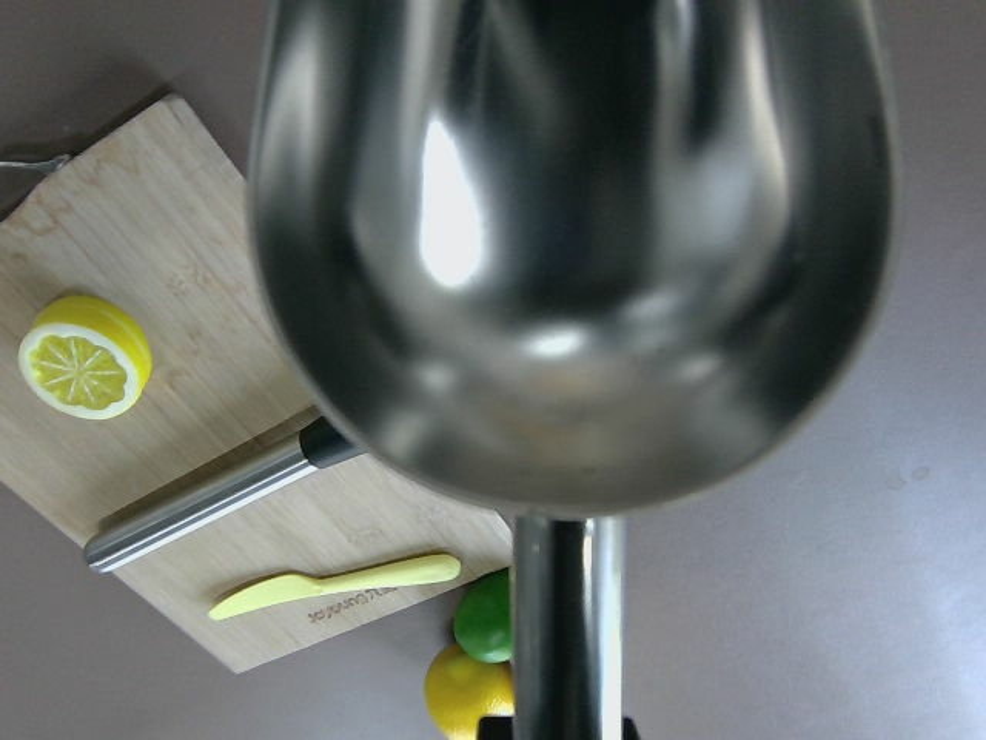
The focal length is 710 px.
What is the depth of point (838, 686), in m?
0.557
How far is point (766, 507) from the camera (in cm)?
45.8
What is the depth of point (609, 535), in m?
0.105
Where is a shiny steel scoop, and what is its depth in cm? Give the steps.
Pixel: (573, 238)
Opposite edges: (271, 302), (872, 302)
Span in the image = 872 - 271 = 601 px
Physical span ~ 11.4 cm
Depth = focal length * physical span / span in the image = 710 * 11.4 / 601 = 13.5 cm
